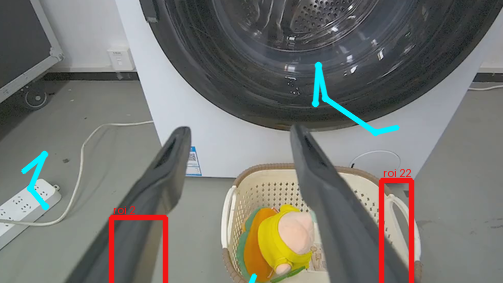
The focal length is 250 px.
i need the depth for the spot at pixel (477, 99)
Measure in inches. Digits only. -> 35.9
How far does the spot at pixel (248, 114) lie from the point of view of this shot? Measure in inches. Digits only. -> 17.8
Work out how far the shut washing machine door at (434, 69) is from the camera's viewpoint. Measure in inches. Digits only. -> 14.4
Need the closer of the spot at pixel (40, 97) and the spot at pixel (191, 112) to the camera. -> spot at pixel (191, 112)
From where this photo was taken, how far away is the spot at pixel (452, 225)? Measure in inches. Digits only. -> 22.7
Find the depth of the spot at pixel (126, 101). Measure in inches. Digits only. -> 38.8
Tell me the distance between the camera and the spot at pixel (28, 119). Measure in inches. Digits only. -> 36.5
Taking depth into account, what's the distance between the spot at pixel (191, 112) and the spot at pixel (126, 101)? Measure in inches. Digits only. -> 24.4
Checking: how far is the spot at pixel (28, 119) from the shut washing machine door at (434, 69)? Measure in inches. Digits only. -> 50.2
